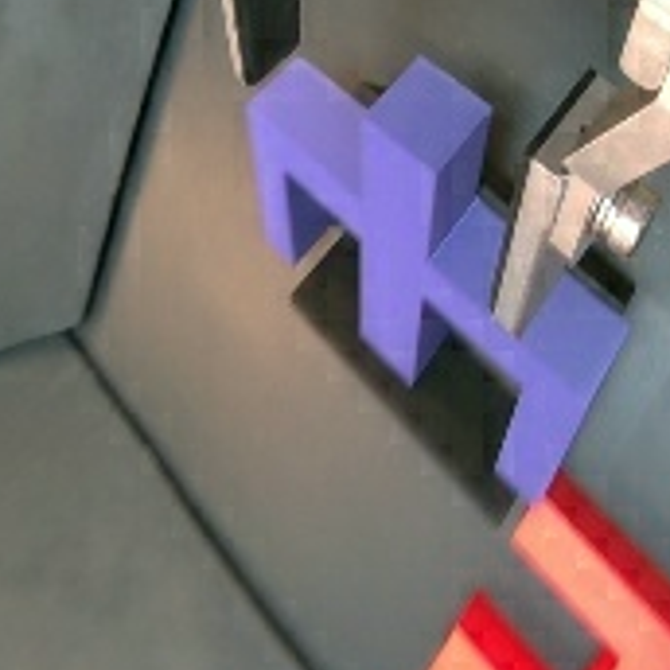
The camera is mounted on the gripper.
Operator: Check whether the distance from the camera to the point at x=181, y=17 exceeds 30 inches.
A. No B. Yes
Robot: A
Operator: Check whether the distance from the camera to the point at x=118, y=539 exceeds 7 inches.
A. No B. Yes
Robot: B
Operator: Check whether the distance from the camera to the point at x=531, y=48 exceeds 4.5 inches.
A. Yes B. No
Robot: A
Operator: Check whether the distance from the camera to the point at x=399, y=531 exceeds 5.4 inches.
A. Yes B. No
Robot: A
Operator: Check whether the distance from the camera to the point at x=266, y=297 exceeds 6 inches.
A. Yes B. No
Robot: A
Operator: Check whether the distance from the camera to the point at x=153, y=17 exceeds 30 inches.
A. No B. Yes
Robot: A
